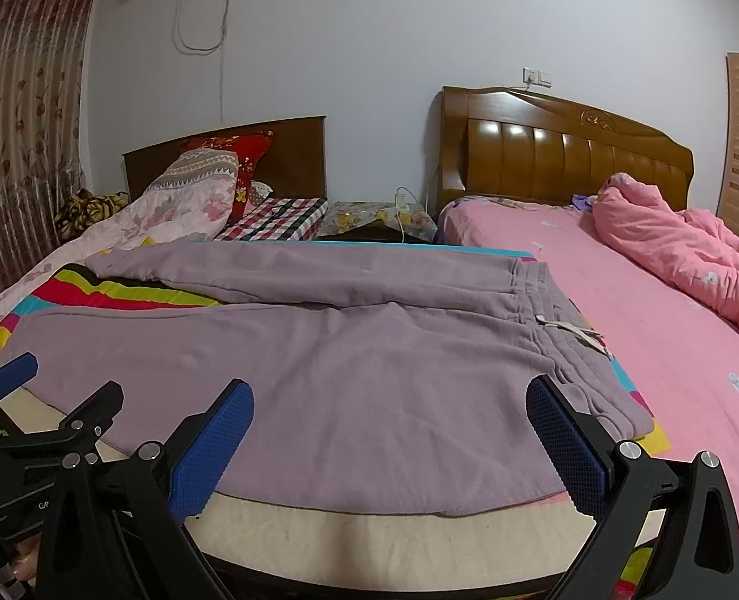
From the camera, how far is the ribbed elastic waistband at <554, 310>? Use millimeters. 219 millimeters.
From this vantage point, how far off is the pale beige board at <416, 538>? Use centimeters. 9.8 centimeters.
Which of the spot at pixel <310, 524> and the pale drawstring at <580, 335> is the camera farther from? The pale drawstring at <580, 335>.
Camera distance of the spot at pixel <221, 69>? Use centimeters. 78.7 centimeters.
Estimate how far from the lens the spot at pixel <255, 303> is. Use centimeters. 23.8 centimeters.
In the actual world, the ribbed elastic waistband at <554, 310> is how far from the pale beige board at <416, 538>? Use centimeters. 19.0 centimeters.
